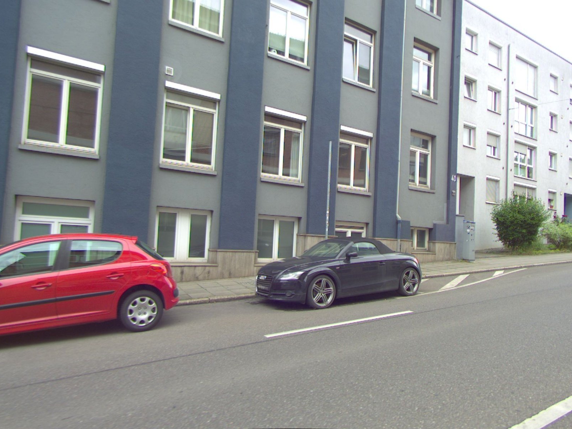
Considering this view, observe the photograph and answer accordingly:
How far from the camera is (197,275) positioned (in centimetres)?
973

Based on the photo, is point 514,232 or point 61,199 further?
point 514,232

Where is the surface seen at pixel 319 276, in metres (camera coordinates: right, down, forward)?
(0.66, 1.18, 6.91)

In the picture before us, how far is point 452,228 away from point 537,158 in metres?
14.2

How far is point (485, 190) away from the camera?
70.3 ft

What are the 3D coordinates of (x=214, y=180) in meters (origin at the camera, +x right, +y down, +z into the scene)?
(-2.08, -0.96, 10.27)

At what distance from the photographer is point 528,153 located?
79.1 feet

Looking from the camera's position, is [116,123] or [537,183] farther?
[537,183]

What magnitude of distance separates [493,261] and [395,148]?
5.99m

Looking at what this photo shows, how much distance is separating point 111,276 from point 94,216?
13.6 ft

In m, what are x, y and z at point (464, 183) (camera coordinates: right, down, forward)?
(10.71, -1.78, 20.90)

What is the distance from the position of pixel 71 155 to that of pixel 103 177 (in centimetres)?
83

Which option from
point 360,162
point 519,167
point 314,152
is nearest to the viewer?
point 314,152

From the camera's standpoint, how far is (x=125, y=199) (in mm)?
8948

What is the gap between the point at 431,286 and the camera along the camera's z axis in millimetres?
8941

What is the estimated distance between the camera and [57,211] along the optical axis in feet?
28.4

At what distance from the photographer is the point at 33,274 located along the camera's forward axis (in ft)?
15.9

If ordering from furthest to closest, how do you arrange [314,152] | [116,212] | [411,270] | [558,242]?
1. [558,242]
2. [314,152]
3. [116,212]
4. [411,270]

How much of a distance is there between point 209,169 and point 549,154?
26.3 metres

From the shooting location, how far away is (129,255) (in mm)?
5466

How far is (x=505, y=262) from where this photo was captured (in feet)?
45.5

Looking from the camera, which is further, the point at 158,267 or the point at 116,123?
the point at 116,123

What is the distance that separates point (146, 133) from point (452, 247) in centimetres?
1287
